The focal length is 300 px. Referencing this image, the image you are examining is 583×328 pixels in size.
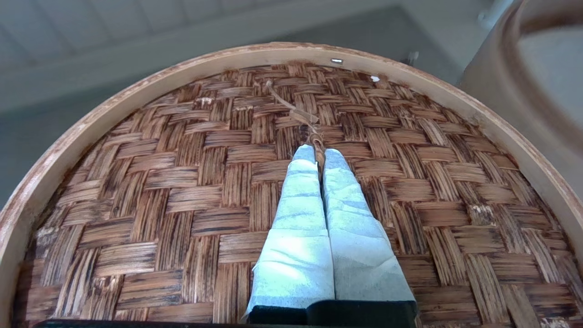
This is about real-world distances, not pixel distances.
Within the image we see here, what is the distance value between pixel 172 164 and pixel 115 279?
0.218ft

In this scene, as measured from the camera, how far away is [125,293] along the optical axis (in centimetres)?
12.6

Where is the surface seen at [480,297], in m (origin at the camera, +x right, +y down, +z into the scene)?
(0.083, 0.057, 0.130)

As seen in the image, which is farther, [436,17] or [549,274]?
[436,17]

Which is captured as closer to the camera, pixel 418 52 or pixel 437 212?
pixel 437 212

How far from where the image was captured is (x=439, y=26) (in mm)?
629

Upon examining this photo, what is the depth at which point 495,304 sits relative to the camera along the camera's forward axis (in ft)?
0.419

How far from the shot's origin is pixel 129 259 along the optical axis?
134 millimetres

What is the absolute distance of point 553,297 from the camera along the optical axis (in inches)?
5.11

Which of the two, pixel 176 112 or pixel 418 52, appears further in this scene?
pixel 418 52

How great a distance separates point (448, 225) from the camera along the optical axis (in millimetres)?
153

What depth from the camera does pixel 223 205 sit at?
0.155 metres

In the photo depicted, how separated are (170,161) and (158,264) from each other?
62 millimetres

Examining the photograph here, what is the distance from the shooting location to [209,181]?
0.164 meters

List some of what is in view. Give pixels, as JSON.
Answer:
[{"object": "small fibre loop handle", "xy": [316, 141]}]

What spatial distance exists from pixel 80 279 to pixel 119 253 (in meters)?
0.018

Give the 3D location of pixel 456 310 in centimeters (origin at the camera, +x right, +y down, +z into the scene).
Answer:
(7.2, 6.2, 12.8)

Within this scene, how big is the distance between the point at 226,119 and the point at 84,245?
0.104 meters
